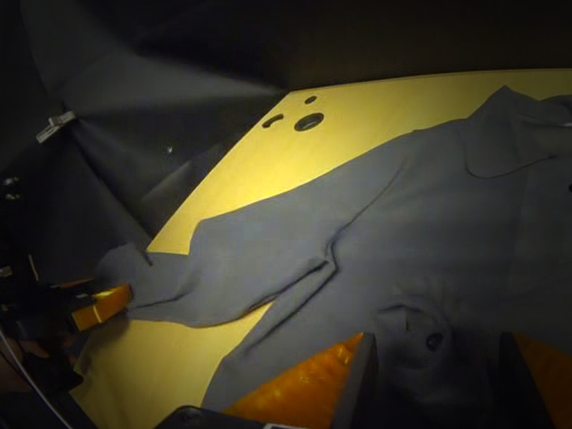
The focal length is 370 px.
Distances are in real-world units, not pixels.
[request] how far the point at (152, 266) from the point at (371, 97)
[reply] 46.7 centimeters
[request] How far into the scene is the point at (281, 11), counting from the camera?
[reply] 49.2 centimeters
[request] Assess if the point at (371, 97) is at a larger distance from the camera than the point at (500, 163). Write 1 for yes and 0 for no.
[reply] 1
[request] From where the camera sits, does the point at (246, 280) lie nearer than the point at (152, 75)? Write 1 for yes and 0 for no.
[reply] 1
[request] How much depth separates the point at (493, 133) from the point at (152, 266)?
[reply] 14.6 centimeters
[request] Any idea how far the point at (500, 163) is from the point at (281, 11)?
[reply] 42.5 centimeters
